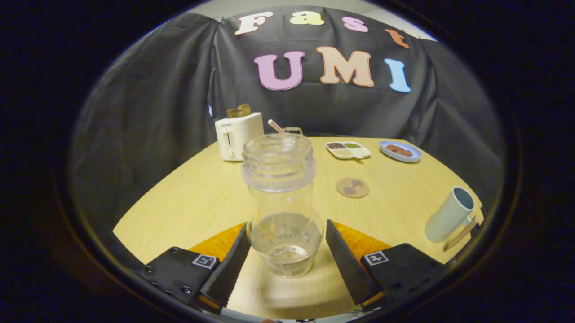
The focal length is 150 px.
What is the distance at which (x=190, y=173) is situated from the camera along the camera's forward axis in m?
0.405

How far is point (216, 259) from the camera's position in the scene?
0.068 m

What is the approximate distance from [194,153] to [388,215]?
0.944m

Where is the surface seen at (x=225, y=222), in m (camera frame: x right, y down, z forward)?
(-0.129, 0.124, 0.247)

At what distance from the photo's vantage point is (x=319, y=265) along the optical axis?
17.0 cm

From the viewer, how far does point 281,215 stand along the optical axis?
0.095m

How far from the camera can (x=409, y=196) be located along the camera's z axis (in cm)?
29.1

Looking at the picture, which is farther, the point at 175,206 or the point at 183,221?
the point at 175,206

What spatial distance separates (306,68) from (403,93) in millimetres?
650

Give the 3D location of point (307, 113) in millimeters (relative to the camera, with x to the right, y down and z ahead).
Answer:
(84, -343, 763)

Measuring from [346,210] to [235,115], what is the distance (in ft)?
1.543

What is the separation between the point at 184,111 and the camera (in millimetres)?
597

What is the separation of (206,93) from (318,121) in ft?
2.350

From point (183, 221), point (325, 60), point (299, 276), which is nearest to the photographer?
point (299, 276)

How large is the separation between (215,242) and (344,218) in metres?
0.231

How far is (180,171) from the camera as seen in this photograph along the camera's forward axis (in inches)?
16.41

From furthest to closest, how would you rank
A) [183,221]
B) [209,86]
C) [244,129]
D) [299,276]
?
[209,86], [244,129], [183,221], [299,276]

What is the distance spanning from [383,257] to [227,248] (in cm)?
11.3

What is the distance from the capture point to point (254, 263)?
0.172 m

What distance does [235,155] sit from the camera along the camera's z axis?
0.459 m

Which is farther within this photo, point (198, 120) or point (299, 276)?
point (198, 120)

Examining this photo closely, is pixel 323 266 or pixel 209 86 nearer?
pixel 323 266

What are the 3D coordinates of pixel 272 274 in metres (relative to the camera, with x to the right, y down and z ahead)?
(-0.028, 0.178, 0.155)
